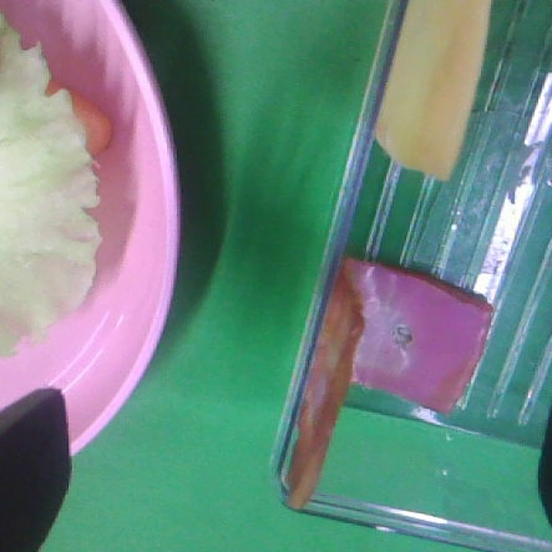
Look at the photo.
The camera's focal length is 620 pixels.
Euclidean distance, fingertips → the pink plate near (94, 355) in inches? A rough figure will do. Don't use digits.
Four inches
